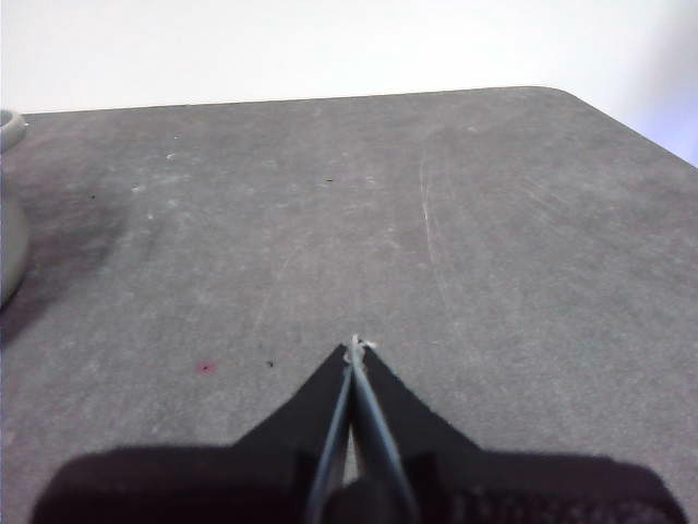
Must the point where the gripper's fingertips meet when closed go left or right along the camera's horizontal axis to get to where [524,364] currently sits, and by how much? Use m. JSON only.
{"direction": "right", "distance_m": 0.096}

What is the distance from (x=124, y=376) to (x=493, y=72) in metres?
0.651

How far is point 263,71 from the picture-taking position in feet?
2.236

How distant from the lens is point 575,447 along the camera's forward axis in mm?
241

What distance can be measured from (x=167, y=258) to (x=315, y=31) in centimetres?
42.4

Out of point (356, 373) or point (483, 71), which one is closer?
point (356, 373)

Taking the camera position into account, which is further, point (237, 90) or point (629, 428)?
point (237, 90)

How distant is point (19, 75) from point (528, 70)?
2.305ft

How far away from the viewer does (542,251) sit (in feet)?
1.254

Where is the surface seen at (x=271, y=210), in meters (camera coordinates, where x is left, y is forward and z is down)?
(0.078, 0.443, -0.045)

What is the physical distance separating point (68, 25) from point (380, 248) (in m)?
0.530

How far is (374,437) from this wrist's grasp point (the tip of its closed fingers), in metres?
0.042

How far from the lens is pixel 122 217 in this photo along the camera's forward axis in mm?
433

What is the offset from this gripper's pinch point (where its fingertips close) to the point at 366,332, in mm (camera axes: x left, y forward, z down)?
(-6, 175, 19)

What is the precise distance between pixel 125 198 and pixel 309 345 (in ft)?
0.896

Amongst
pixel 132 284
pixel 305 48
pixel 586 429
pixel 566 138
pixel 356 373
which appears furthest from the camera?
pixel 305 48

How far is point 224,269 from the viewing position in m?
0.367

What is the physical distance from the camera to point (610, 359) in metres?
0.288

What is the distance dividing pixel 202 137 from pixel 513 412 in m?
0.490

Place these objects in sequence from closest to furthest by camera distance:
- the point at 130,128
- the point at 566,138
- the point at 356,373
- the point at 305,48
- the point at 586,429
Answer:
1. the point at 356,373
2. the point at 586,429
3. the point at 566,138
4. the point at 130,128
5. the point at 305,48

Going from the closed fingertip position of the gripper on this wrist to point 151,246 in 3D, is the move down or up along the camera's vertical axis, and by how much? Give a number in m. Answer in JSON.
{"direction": "up", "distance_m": 0.037}

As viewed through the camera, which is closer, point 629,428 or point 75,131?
point 629,428

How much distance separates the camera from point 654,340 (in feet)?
0.988

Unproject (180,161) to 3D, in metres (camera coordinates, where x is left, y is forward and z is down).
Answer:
(0.192, 0.535, -0.108)

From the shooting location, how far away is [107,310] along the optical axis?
327 mm

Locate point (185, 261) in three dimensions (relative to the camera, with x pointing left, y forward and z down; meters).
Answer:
(0.131, 0.376, 0.001)

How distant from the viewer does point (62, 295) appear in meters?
0.341
